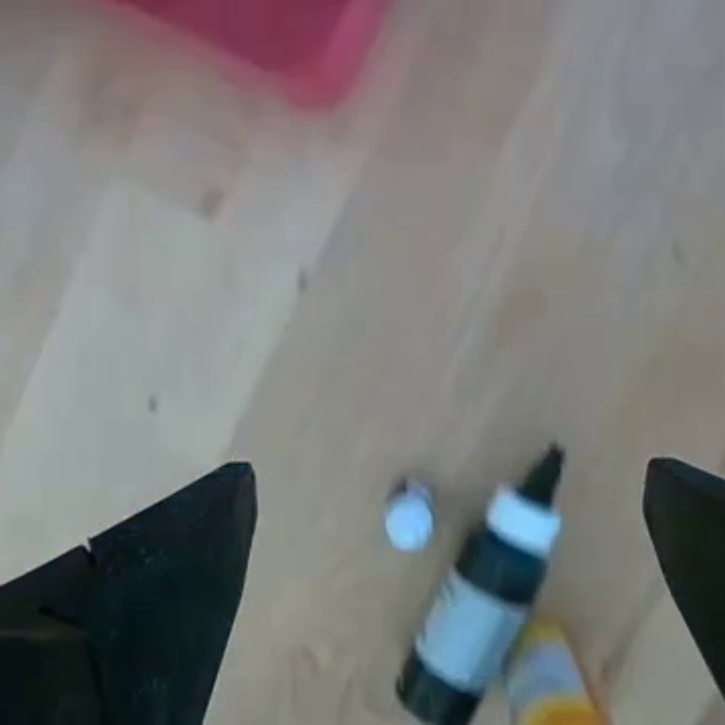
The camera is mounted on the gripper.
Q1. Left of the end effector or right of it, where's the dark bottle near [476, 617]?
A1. right

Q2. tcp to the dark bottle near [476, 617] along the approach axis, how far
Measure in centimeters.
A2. roughly 10.3 centimeters

